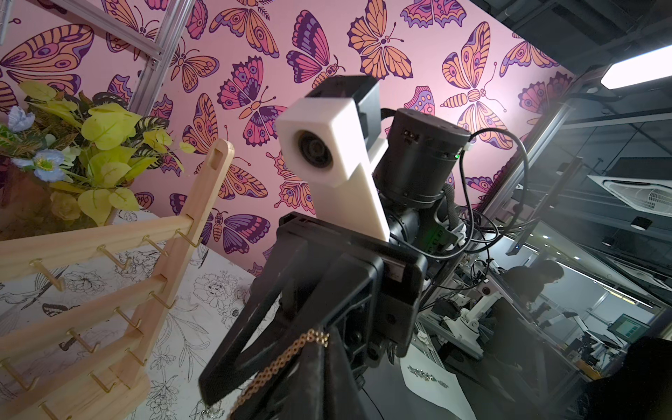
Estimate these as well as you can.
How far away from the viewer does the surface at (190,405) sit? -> Roughly 0.374 m from the viewpoint.
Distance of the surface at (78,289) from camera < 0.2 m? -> no
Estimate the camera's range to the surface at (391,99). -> Roughly 0.671 m from the viewpoint.
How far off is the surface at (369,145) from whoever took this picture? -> It's about 0.111 m away.
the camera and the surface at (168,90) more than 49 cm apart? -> yes
